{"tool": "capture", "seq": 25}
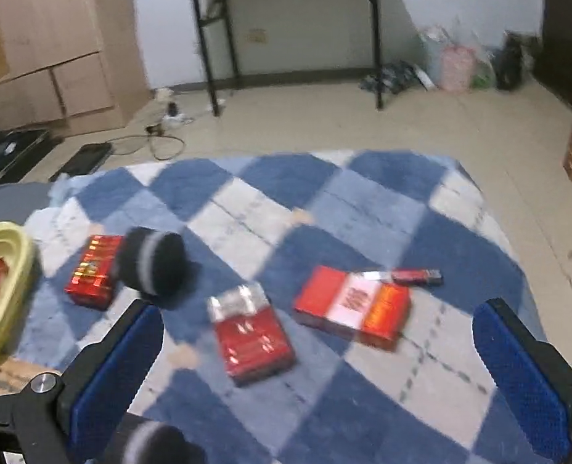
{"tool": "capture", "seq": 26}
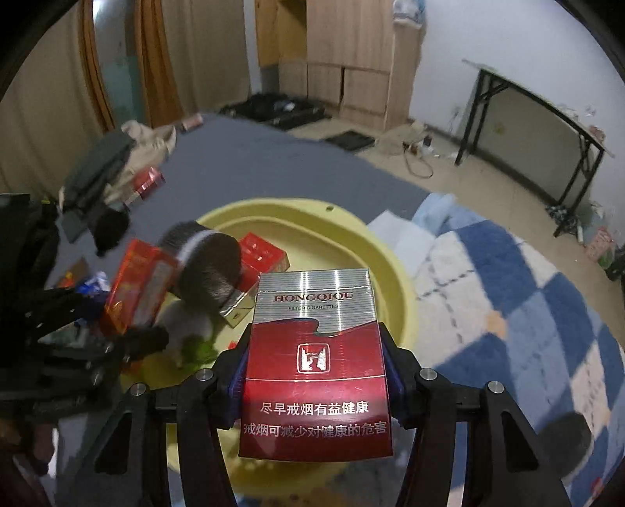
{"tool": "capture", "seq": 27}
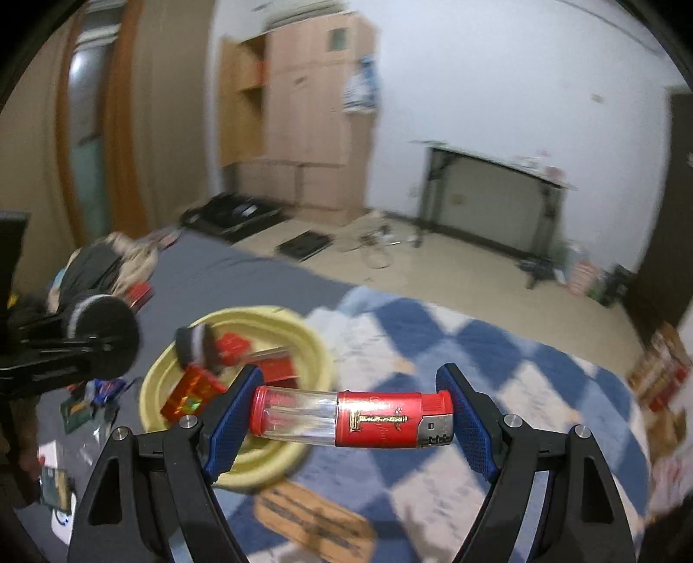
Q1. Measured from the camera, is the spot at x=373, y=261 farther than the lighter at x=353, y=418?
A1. yes

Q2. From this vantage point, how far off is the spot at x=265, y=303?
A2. 45.6 cm

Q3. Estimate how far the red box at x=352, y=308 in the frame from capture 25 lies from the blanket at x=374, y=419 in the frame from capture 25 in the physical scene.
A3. 10.4 cm

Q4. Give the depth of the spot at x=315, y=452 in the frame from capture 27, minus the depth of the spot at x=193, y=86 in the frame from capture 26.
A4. -97.5 cm

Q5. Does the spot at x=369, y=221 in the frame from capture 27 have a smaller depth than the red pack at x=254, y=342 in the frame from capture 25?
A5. no

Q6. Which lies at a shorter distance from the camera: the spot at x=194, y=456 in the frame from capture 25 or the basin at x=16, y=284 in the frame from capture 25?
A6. the spot at x=194, y=456 in the frame from capture 25

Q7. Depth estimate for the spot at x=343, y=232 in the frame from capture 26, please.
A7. 22.2 cm

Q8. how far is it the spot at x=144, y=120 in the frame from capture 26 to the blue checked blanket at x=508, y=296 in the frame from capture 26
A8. 210.5 cm

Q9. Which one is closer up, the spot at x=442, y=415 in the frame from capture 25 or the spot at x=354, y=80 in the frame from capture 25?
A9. the spot at x=442, y=415 in the frame from capture 25

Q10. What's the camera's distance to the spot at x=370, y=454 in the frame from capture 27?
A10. 25.3 cm

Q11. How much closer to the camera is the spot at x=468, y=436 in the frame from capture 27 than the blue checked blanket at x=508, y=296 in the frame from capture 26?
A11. 12.4 cm

